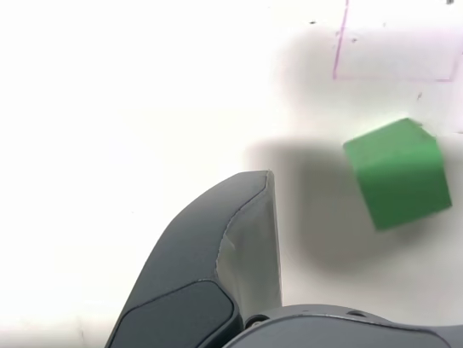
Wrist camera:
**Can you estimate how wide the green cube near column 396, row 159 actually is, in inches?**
~1.6 in

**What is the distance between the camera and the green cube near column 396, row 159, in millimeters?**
~158 mm

